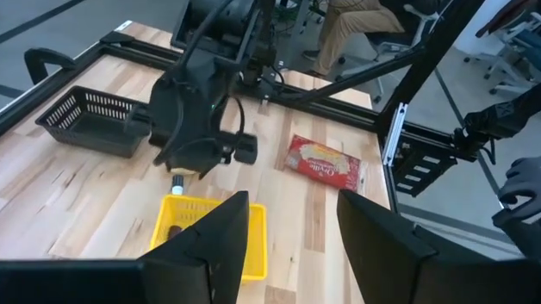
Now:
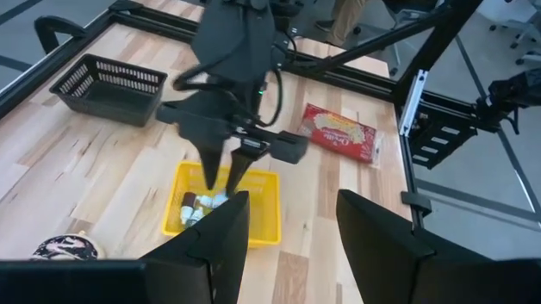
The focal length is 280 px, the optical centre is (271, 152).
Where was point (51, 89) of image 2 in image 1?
[37, 121]
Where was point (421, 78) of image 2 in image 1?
[402, 111]
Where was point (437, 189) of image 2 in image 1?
[422, 214]
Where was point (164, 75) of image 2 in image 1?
hidden
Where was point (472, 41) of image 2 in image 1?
[449, 72]
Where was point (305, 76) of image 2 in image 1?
[291, 107]
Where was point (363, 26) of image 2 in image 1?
[347, 56]
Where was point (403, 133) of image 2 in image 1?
[387, 163]
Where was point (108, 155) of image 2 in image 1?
[93, 187]
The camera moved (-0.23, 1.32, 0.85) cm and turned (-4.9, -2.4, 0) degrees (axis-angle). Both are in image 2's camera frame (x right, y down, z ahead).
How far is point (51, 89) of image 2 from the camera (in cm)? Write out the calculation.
Match in image 1: (37, 121)
Lens distortion: small
With the camera's turn undone = (37, 121) rotated by (4.9, 2.4, 0) degrees = (53, 98)
Shift in y = 98 - 89 = 9 px, too small to triangulate
Depth ≈ 44.8 cm
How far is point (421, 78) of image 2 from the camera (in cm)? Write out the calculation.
Match in image 1: (402, 111)
Lens distortion: small
With the camera's turn undone = (402, 111) rotated by (4.9, 2.4, 0) degrees = (419, 85)
Shift in y = 85 - 78 = 7 px, too small to triangulate
Depth ≈ 63.8 cm
